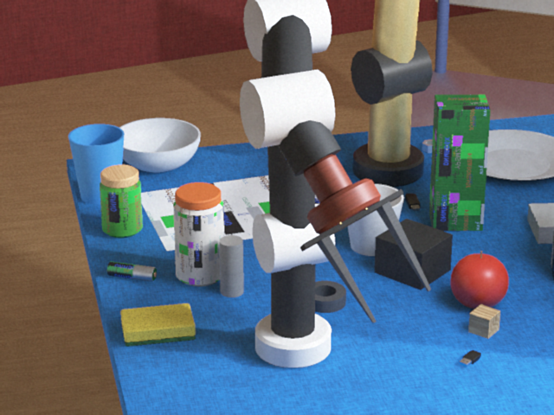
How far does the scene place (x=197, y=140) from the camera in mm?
2502

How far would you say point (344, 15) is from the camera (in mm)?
5225

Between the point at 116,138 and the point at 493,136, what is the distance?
66.5cm

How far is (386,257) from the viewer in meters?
2.171

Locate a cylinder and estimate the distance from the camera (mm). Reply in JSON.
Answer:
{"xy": [231, 265], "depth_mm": 2112}

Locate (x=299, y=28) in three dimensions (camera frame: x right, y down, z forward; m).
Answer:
(0.027, -0.211, 1.768)

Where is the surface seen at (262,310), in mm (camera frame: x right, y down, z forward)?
(-20, 145, 2101)

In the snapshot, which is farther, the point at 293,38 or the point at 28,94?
the point at 28,94

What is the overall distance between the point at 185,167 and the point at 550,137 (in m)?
0.634

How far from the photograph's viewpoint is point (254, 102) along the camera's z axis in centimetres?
165.0

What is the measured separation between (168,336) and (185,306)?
62mm

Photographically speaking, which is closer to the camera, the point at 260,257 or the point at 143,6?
the point at 260,257

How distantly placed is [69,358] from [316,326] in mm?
1452

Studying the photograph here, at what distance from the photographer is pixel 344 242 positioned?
2.286 meters

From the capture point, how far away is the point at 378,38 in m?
2.379

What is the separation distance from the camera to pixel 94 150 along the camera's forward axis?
92.54 inches

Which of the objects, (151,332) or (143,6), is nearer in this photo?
(151,332)

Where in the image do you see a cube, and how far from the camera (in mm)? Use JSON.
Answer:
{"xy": [484, 321], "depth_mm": 2023}

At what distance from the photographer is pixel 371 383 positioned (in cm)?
193.3
